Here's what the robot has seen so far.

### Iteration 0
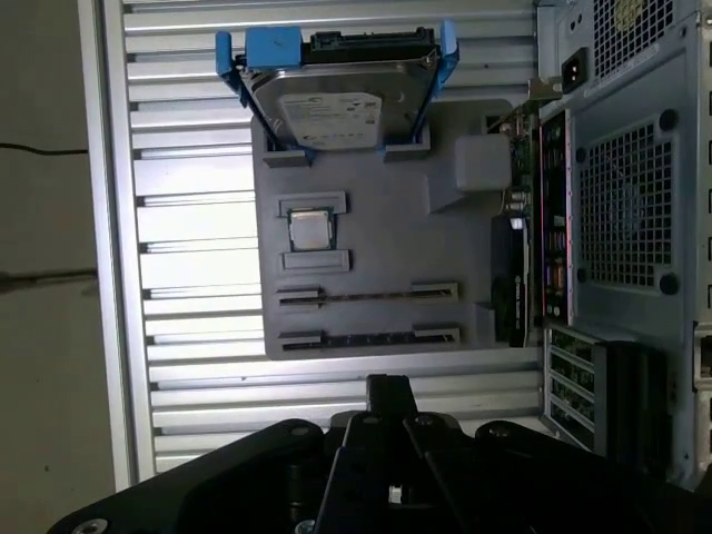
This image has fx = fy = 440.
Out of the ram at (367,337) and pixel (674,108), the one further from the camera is the ram at (367,337).
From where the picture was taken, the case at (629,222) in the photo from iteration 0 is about 0.249 m away.
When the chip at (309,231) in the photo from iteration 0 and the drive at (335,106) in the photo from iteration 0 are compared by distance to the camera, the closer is the drive.

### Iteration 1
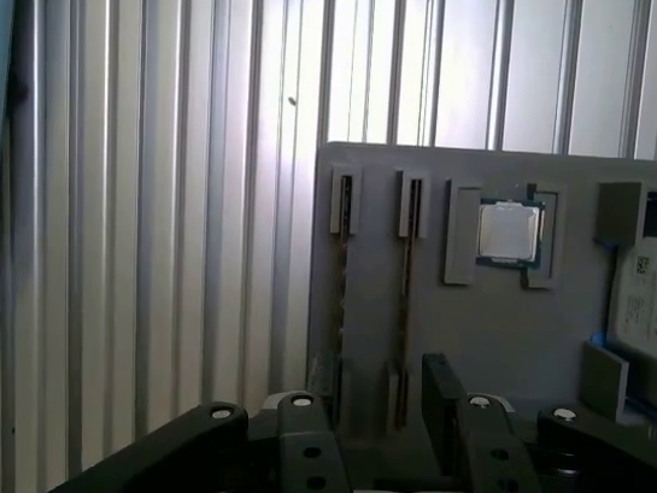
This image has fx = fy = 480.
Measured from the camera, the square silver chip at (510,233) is 0.259 m away.
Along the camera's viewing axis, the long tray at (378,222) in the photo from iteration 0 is 0.362 m out.

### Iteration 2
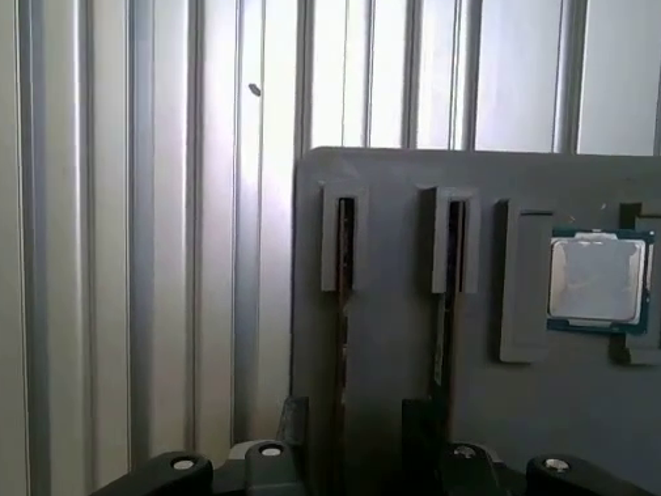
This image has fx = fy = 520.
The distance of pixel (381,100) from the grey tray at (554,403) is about 0.132 m.
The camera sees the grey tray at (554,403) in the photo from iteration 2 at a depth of 0.194 m.

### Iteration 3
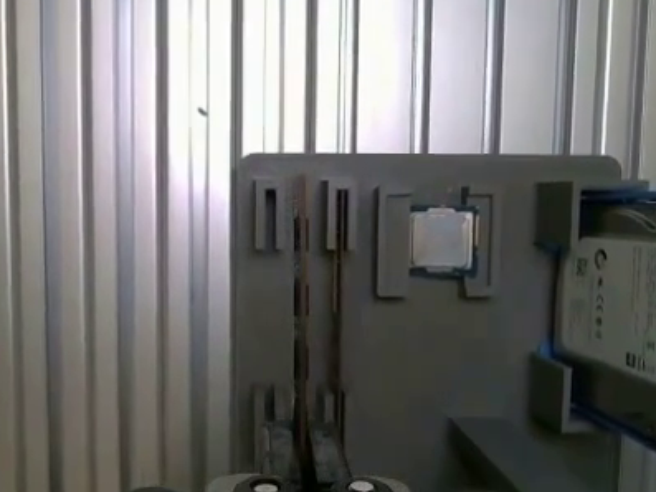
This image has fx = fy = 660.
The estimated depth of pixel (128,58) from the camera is 0.338 m.

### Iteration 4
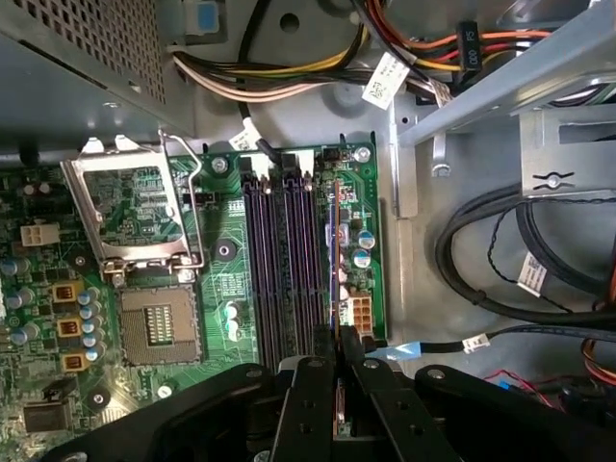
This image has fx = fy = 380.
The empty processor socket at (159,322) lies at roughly 0.198 m from the camera.
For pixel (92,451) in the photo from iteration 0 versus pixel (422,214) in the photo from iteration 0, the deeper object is pixel (92,451) in the photo from iteration 0.
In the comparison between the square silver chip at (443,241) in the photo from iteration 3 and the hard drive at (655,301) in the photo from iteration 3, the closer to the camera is the hard drive.

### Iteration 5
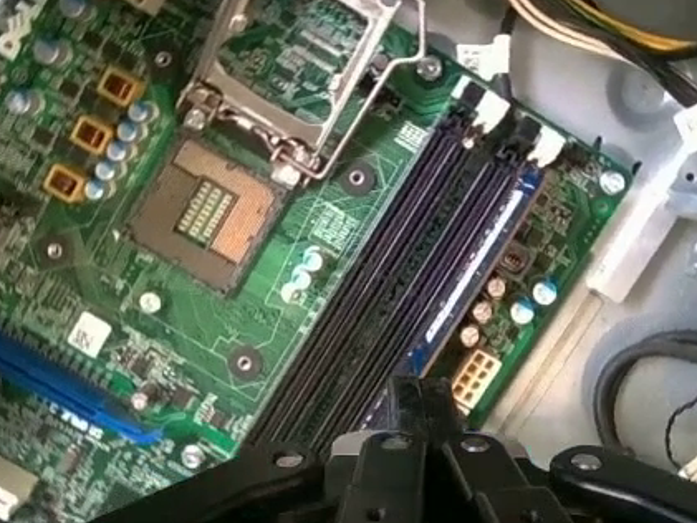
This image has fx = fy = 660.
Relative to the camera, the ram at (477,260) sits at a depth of 0.201 m.
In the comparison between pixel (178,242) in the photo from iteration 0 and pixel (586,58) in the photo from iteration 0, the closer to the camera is pixel (586,58) in the photo from iteration 0.
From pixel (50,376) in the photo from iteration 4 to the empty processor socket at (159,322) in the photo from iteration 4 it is 0.067 m.
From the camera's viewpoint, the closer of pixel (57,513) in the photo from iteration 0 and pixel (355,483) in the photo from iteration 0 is pixel (355,483) in the photo from iteration 0.
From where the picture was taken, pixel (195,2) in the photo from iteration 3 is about 0.341 m away.
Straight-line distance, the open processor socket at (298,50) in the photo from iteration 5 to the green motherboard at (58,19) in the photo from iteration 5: 0.080 m.
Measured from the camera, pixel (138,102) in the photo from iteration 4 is 0.130 m away.
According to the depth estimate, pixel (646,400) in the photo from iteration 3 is 0.289 m from the camera.
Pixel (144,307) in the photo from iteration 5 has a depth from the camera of 0.226 m.
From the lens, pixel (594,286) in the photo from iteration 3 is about 0.327 m away.
